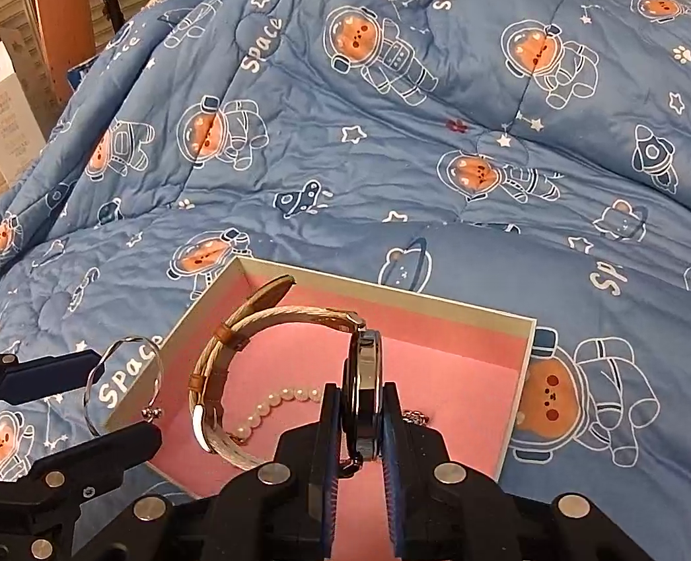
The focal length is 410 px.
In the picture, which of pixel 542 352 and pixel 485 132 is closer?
pixel 542 352

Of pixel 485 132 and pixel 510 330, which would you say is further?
pixel 485 132

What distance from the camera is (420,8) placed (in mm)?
385

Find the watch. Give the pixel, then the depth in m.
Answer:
(366,392), 0.106 m

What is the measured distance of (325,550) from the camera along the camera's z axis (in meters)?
0.066

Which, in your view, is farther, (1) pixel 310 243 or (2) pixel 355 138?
(2) pixel 355 138

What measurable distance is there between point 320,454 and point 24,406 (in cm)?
33.1

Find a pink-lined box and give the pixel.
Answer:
(517, 385)

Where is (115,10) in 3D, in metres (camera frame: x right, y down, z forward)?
(-0.643, -0.751, 0.805)

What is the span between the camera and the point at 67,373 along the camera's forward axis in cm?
15.5

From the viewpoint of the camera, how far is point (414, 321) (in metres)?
0.240

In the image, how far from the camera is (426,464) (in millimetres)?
84

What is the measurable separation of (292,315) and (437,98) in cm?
35.1

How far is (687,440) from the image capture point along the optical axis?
154 millimetres

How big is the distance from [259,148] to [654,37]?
459 mm

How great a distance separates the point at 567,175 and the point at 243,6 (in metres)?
0.392

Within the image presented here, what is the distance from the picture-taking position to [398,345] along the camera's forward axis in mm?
259

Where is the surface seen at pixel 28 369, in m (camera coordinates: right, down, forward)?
(-0.143, 0.039, 0.138)

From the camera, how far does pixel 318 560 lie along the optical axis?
6.5cm
